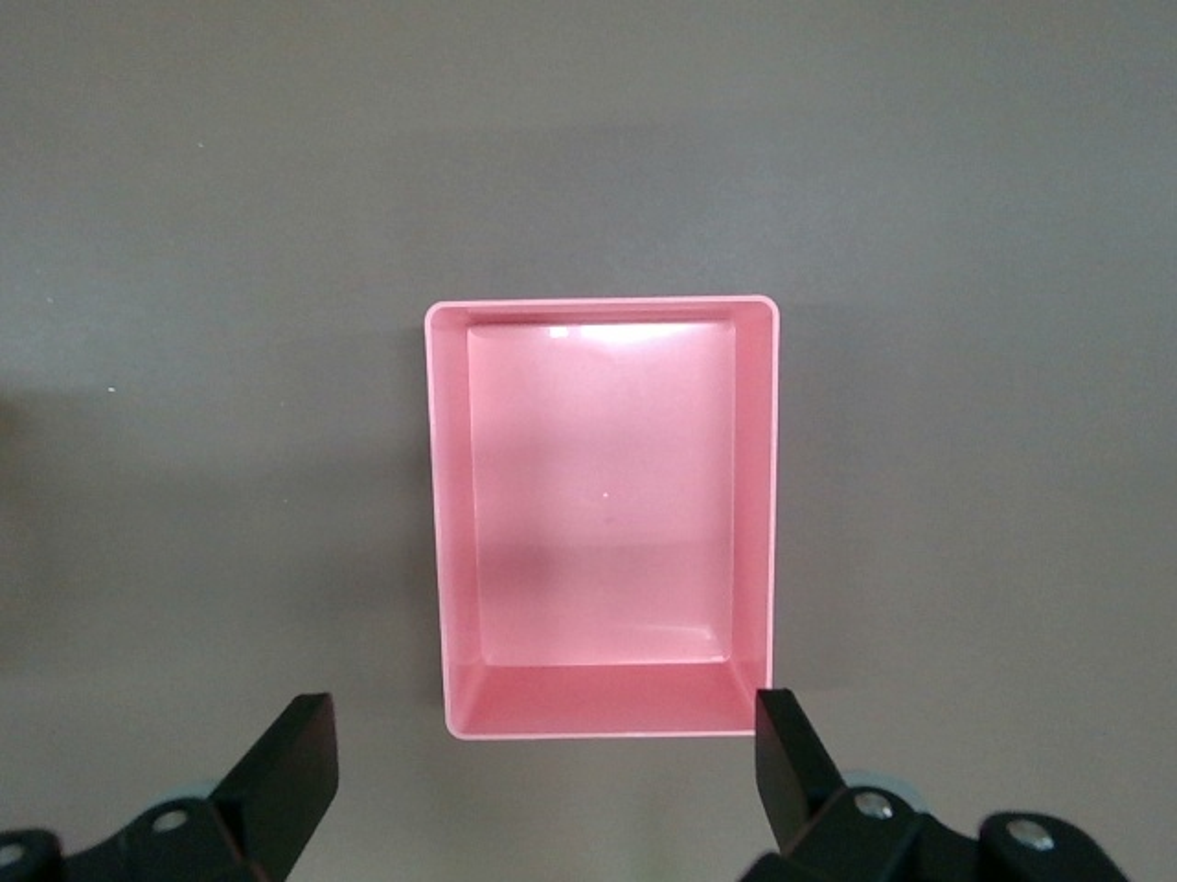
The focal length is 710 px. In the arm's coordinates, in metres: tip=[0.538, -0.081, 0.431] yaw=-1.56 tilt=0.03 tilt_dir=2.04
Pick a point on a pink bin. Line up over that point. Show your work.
Pink bin: at (602, 430)
Going straight down, the gripper lands at: (591, 447)
Offset right in the picture ≈ 0.009 m
Offset up in the picture ≈ 0.014 m
Picture right, in the arm's axes = (cos(yaw), sin(yaw)) = (cos(-1.56), sin(-1.56)) = (0.011, -1.000)
Picture up, in the arm's axes = (-sin(yaw), cos(yaw)) = (1.000, 0.011)
Move = offset right × picture right + offset up × picture up = 0.009 × (0.011, -1.000) + 0.014 × (1.000, 0.011) = (0.014, -0.009) m
Goal = tip + move = (0.538, -0.081) + (0.014, -0.009) = (0.552, -0.090) m
Length of the move = √(0.014² + (-0.009)²) = 0.017 m
Lined up before the move (within 0.02 m)? 0.017 < 0.02, so yes
